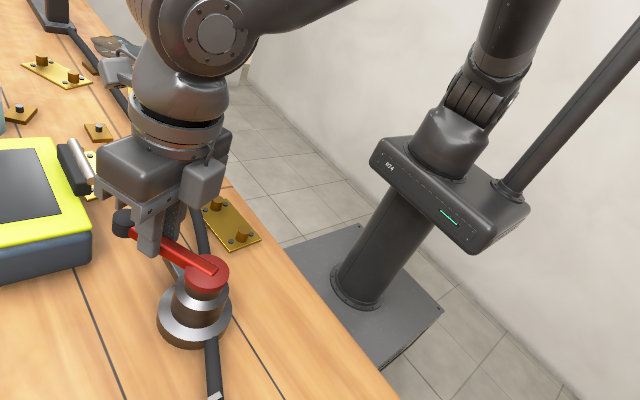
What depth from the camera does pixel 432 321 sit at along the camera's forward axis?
3.931ft

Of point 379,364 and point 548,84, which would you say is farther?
point 548,84

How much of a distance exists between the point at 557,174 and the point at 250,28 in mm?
1651

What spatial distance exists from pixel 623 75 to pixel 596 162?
0.883m

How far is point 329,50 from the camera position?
7.418 ft

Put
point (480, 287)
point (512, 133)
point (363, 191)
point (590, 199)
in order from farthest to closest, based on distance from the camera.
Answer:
point (363, 191)
point (480, 287)
point (512, 133)
point (590, 199)

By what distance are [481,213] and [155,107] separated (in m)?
0.672

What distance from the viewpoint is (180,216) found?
0.361m

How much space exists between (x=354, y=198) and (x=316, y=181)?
0.822ft

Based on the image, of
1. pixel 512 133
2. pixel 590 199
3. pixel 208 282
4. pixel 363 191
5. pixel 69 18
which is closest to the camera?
pixel 208 282

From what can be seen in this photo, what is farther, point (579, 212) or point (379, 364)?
point (579, 212)

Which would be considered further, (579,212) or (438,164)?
(579,212)

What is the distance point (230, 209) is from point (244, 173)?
1.416m

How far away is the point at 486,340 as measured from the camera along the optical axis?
1.665 metres

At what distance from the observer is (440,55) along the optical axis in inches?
69.79

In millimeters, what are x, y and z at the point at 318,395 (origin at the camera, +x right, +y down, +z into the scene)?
(-2, 216, 399)

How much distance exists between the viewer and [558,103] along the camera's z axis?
57.73 inches

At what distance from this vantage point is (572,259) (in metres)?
1.527

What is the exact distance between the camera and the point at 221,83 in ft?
0.830

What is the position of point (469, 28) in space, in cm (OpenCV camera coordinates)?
(68.6, -78.7, 165.7)

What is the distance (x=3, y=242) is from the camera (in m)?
0.336

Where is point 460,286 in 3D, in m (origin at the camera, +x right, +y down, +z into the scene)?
(0.740, 0.456, 1.901)

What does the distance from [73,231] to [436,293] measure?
5.558ft
